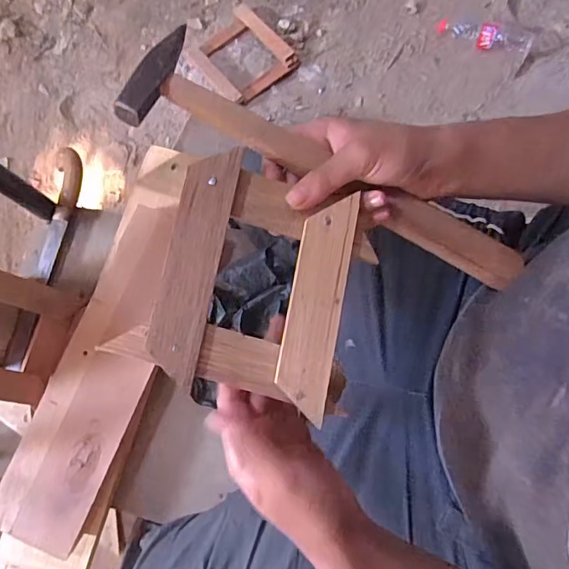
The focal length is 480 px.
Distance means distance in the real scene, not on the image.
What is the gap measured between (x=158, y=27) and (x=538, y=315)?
4.262 ft

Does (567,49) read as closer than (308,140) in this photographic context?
No

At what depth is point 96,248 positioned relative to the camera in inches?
26.54

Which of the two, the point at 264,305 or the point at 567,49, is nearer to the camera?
the point at 264,305

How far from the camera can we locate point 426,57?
1.183m

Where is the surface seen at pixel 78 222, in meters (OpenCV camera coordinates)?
(-0.292, -0.087, 0.674)

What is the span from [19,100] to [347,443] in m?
1.253

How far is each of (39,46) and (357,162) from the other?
1.344m

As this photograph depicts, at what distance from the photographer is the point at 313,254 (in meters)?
0.329

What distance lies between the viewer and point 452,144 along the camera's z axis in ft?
1.130

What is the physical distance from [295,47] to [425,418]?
3.540 feet

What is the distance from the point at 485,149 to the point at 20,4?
1.510 metres

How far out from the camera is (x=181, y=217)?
320 millimetres

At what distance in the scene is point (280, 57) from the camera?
4.066 feet

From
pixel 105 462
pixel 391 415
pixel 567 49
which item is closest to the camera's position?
pixel 391 415

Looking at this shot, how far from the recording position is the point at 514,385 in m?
0.320

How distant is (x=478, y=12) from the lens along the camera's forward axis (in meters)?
1.201

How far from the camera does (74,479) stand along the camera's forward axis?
55.4 cm

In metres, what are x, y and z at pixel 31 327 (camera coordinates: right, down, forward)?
(-0.331, 0.056, 0.622)

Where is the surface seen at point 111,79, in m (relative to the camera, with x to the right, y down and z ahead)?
(-0.454, -0.540, 1.252)

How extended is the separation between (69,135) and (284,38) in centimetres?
61.2

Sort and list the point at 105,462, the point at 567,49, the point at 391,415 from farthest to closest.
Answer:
the point at 567,49 > the point at 105,462 > the point at 391,415
